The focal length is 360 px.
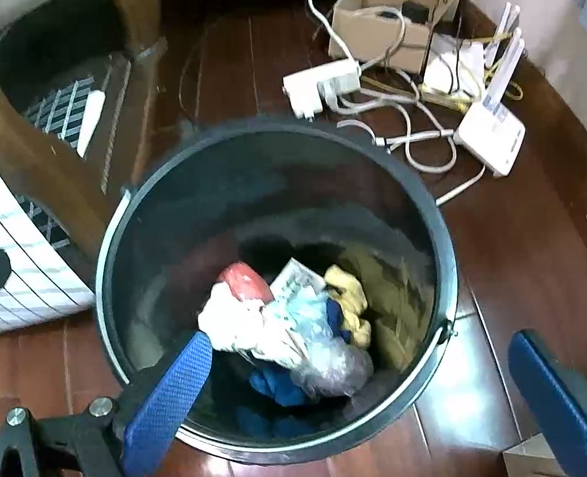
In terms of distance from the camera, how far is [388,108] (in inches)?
23.40

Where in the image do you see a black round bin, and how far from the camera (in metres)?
(263, 189), 0.332 metres

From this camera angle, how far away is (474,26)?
0.691 m

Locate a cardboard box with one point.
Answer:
(390, 10)

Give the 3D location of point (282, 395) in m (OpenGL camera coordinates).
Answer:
(-0.017, -0.168, -0.356)

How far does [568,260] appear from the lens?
43.5 cm

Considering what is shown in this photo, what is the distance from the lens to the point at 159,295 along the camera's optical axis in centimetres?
29.7

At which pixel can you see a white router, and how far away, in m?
(491,131), 0.508 m

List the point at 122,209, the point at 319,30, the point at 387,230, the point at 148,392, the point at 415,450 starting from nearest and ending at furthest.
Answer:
1. the point at 148,392
2. the point at 122,209
3. the point at 387,230
4. the point at 415,450
5. the point at 319,30

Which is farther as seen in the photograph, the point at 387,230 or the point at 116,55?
the point at 116,55

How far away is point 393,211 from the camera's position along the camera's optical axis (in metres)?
0.268

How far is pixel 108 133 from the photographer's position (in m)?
0.515

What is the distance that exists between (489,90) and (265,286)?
20.68 inches

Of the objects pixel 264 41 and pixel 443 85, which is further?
pixel 264 41

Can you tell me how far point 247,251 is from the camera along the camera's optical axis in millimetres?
408

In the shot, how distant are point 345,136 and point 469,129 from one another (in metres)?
0.359

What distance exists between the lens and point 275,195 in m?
0.341

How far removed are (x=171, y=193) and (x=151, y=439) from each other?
230 mm

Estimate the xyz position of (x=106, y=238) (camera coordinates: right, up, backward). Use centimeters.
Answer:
(-13.6, -0.1, -23.1)

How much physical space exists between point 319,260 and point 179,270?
0.174 m

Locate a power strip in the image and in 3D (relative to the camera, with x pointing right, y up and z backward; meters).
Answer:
(324, 82), at (0.045, 0.267, -0.565)
